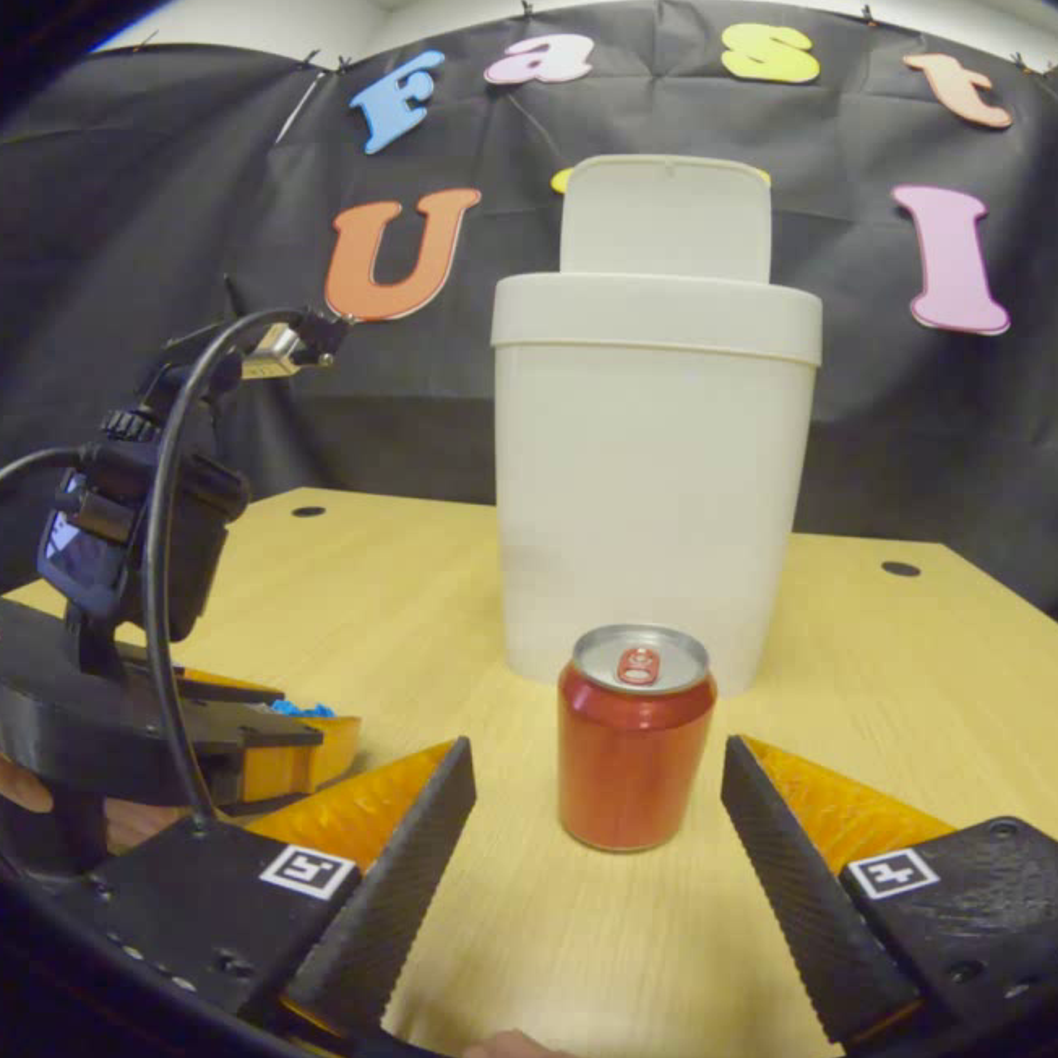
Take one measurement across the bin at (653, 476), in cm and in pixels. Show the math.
Real size ≈ 18.4 cm
Edge pixels: (495, 410), (806, 431)
Size in pixels = √((806 − 495)² + (431 − 410)²) = 312 px
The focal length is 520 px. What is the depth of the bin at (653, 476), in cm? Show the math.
Distance = focal length × real size ÷ size in pixels = 520 × 18.4 ÷ 312 = 30.7 cm
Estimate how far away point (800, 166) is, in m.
0.608
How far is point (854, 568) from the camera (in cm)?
61.8
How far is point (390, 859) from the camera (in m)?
0.075
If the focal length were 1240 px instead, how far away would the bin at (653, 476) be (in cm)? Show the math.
Distance = focal length × real size ÷ size in pixels = 1240 × 18.4 ÷ 312 = 73.1 cm
